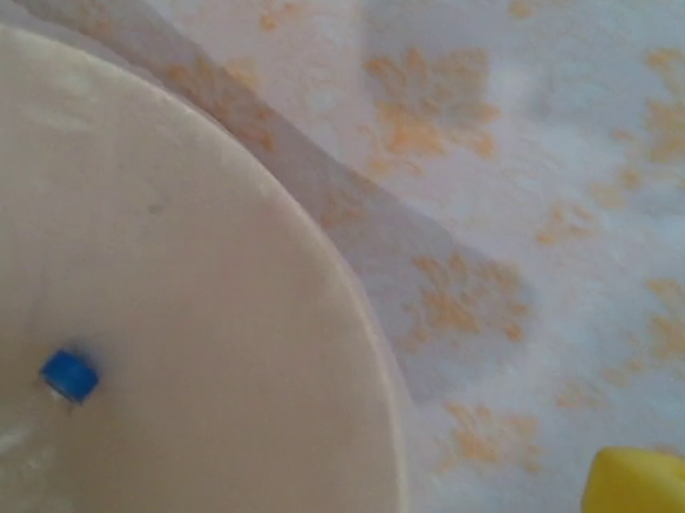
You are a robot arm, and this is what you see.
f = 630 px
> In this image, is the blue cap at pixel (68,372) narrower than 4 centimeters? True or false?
true
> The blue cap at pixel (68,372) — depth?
roughly 33 centimeters
